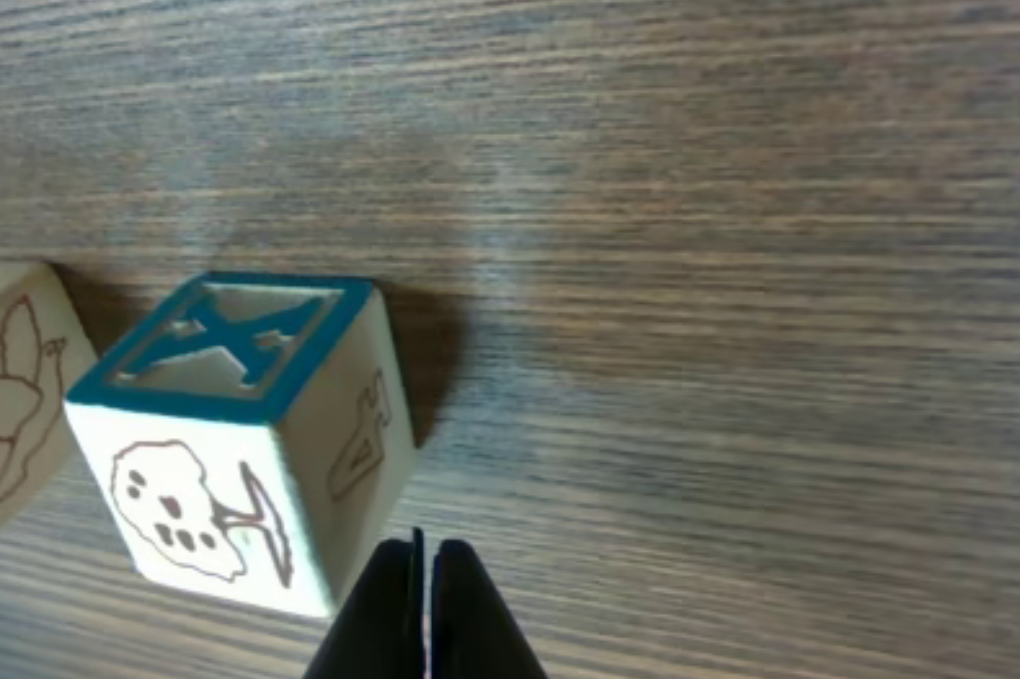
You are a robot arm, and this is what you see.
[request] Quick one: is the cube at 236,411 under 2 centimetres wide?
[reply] Nope.
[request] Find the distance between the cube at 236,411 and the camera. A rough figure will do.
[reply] Estimated at 4 inches.
